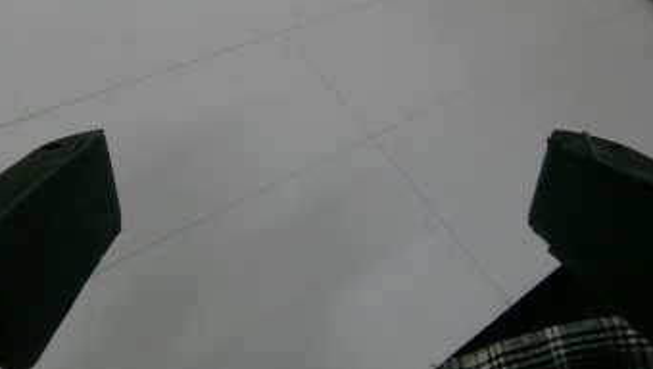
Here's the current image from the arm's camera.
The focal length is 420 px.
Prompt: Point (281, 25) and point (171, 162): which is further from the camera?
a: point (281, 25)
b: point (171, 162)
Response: a

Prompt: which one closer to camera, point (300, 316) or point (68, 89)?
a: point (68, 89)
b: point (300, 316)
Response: b

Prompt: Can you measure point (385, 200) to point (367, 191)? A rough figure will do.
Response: 1 cm.

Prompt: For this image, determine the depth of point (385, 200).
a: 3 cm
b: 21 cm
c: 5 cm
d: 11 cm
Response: b

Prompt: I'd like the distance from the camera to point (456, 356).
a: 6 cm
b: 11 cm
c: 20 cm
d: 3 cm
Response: c

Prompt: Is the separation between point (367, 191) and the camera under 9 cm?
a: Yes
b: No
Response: b

